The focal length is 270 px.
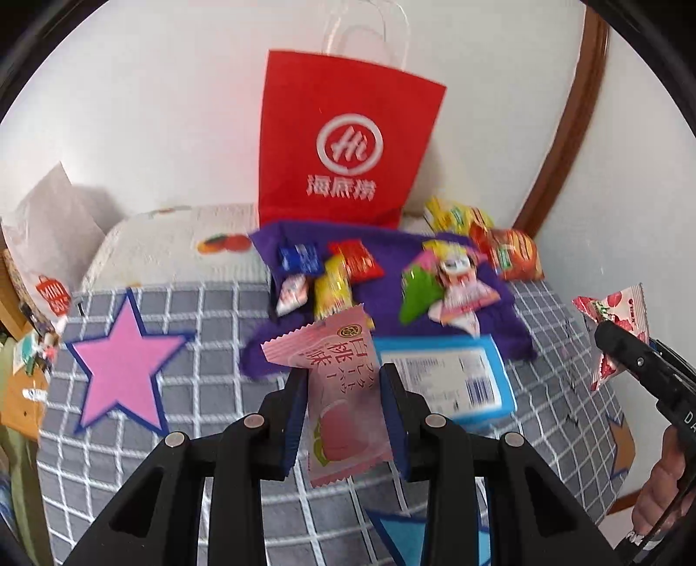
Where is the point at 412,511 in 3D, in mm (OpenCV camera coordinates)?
(62, 185, 178)

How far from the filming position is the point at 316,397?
0.10 metres

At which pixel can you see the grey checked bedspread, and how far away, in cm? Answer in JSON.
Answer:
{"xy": [209, 305], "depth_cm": 28.0}

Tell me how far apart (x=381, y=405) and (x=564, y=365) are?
41.2cm

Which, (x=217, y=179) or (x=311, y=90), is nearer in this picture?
(x=311, y=90)

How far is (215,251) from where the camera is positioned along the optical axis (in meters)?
0.35

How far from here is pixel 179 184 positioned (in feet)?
1.22

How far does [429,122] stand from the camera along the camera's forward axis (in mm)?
283

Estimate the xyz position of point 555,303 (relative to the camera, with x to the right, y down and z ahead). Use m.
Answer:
(0.449, 0.002, 0.434)

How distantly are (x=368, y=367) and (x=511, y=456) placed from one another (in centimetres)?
7.0

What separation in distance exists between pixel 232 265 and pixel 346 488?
0.961 feet

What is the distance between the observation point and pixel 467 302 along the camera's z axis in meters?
0.30

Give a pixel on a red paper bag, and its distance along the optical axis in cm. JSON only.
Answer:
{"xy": [344, 148], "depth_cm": 29.7}

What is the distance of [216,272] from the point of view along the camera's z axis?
318 mm

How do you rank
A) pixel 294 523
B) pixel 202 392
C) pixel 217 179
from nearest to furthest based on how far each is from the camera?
pixel 294 523
pixel 202 392
pixel 217 179

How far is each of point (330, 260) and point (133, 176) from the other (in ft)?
1.30

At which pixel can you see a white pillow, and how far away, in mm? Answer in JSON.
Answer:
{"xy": [174, 244], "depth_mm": 338}

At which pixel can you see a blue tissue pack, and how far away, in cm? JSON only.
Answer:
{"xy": [453, 379], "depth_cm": 21.3}

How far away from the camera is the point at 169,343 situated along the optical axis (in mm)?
239

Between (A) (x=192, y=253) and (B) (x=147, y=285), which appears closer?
(B) (x=147, y=285)

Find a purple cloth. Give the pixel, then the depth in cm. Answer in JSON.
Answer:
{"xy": [500, 318], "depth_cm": 34.1}

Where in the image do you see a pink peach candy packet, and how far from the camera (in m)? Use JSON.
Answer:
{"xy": [339, 388], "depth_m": 0.106}

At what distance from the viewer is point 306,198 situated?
0.35 m
